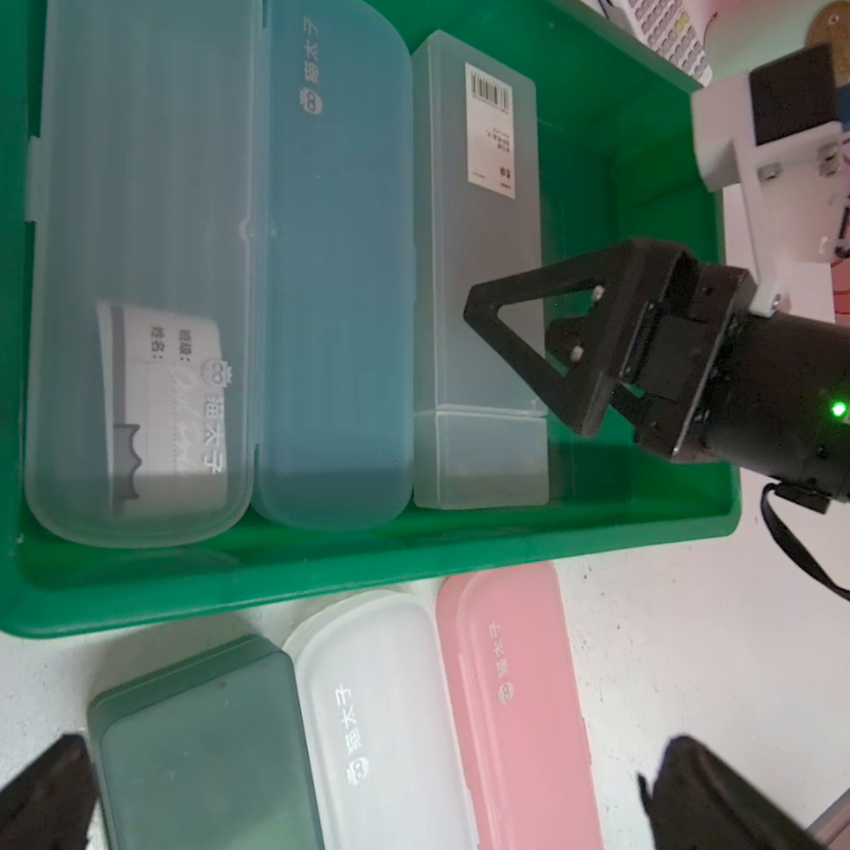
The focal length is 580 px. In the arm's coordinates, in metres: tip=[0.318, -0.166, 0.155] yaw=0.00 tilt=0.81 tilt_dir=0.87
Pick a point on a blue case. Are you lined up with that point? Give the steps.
Blue case: at (336, 429)
Spot straight below the gripper: (152, 631)
Error right in the picture ≈ 0.067 m
Error up in the picture ≈ 0.072 m
Picture right, in the arm's axes = (cos(yaw), sin(yaw)) = (cos(0.00), sin(0.00)) = (1.000, 0.000)
Picture up, in the arm's axes = (-sin(yaw), cos(yaw)) = (0.000, 1.000)
Move = error right * picture right + error up * picture up = 0.067 * (1.000, 0.000) + 0.072 * (0.000, 1.000) = (0.067, 0.072) m
Target = tip + move = (0.318, -0.166) + (0.067, 0.072) = (0.385, -0.094) m
Distance to move = sqrt(0.067^2 + 0.072^2) = 0.098 m
Lined up (within 0.02 m)? 0.098 >= 0.02, so no
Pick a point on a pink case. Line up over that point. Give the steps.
Pink case: at (521, 733)
Spot straight below the gripper: (152, 631)
Error right in the picture ≈ 0.176 m
Error up in the picture ≈ -0.062 m
Picture right, in the arm's axes = (cos(yaw), sin(yaw)) = (cos(0.00), sin(0.00)) = (1.000, 0.000)
Picture up, in the arm's axes = (-sin(yaw), cos(yaw)) = (0.000, 1.000)
Move = error right * picture right + error up * picture up = 0.176 * (1.000, 0.000) + (-0.062) * (0.000, 1.000) = (0.176, -0.062) m
Target = tip + move = (0.318, -0.166) + (0.176, -0.062) = (0.494, -0.228) m
Distance to move = sqrt(0.176^2 + (-0.062)^2) = 0.187 m
Lined up to begin with (within 0.02 m)? 0.187 >= 0.02, so no
